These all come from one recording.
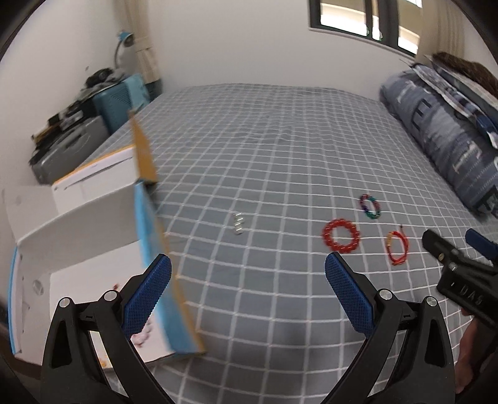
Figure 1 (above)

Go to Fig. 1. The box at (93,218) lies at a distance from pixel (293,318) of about 33.5 cm.
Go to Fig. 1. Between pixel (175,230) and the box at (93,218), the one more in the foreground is the box at (93,218).
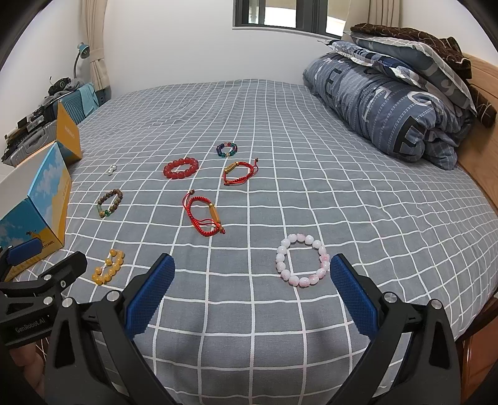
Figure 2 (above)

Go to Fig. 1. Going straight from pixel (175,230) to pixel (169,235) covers 1.4 cm.
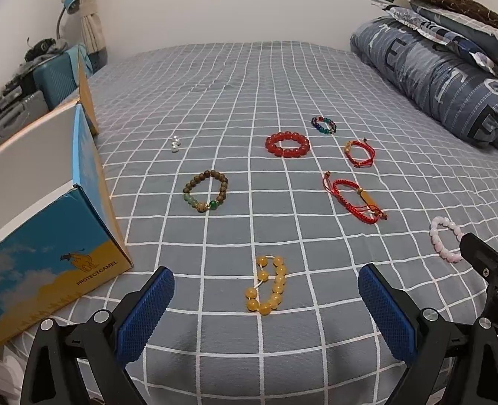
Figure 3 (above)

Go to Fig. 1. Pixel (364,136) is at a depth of 61.3 cm.
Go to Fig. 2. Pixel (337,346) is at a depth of 13.4 cm.
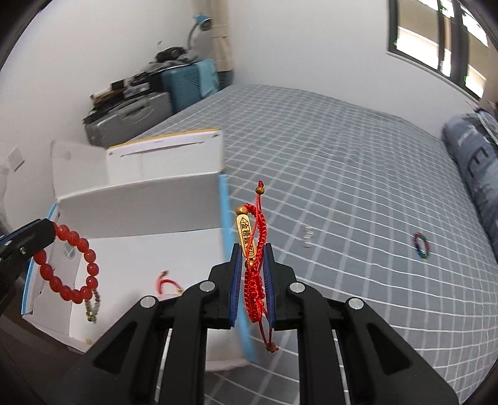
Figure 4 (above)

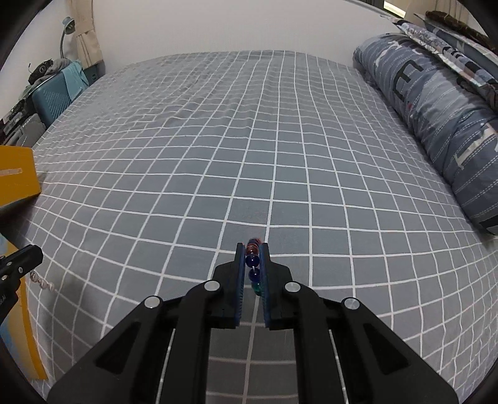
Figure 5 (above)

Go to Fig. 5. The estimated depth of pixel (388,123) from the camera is 43.8 cm.
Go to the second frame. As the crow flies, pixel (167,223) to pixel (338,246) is 23.9 cm.
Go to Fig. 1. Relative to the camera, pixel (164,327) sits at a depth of 12.0 cm.
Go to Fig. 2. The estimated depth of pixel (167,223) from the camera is 25.4 cm.
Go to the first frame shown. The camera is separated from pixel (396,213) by 33.5 cm.
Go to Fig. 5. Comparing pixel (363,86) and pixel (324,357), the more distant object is pixel (363,86).
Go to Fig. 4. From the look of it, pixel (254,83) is 109.3 cm from the camera.
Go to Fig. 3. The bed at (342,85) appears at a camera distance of 66.6 cm.
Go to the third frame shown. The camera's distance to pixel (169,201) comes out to 27.0 cm.
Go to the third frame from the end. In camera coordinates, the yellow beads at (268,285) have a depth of 19.4 cm.
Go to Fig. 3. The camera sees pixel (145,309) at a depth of 7.8 cm.
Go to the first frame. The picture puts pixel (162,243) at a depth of 27.0 cm.
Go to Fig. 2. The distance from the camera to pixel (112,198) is 28.5 cm.
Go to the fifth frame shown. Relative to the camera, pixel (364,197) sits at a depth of 24.9 cm.
